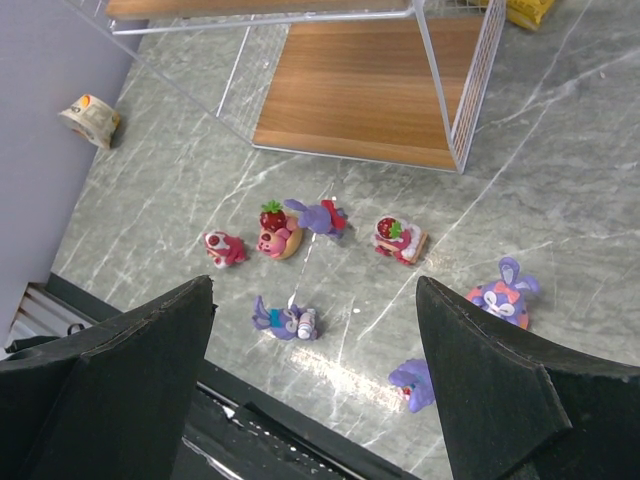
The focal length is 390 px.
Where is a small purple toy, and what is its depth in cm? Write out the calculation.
Location: (292, 322)
Edge pixels: (255, 314), (315, 328)
Apparent size = sqrt((315 - 255)**2 + (328 - 314)**2) = 62 px
Physical size ~ 6.9 cm
Distance = focal length * physical size / apparent size = 390 * 6.9 / 62 = 43.4 cm
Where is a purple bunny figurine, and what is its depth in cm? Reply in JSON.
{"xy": [323, 219], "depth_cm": 44.4}
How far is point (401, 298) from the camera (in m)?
0.436
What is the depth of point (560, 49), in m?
0.424
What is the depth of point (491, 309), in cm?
36.3
